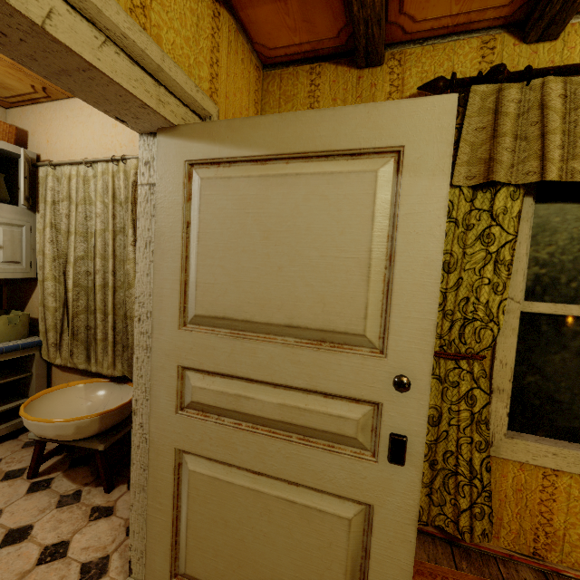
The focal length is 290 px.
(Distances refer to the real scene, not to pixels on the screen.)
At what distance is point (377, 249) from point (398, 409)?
0.54 meters

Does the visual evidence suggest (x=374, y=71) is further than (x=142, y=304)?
Yes

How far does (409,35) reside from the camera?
64.6 inches

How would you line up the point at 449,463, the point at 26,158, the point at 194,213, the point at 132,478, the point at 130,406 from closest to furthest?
the point at 194,213 < the point at 132,478 < the point at 449,463 < the point at 130,406 < the point at 26,158

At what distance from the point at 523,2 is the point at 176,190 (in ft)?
6.21

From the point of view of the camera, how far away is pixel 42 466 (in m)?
2.16

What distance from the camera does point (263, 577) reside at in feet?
3.77

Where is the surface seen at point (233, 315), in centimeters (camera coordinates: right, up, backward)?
(-22, -10, -114)

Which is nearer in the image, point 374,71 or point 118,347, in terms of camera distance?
point 374,71

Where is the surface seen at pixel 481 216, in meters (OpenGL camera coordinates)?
(1.00, 0.39, -1.51)

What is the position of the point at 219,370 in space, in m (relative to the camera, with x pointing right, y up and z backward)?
(-0.28, -0.32, -1.17)

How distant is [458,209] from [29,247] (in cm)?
338

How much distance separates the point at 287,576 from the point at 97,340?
2135 millimetres

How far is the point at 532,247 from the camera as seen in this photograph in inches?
63.9

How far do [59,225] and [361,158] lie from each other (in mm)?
2697

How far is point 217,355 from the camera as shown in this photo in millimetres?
1167

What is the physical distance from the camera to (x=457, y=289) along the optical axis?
5.14 feet

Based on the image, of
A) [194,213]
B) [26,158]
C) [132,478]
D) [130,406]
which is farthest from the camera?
[26,158]

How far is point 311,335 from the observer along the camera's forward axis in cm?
106

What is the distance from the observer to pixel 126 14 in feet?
2.89

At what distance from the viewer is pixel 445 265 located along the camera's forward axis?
1.55m

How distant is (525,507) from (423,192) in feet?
6.18

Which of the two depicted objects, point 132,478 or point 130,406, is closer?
point 132,478
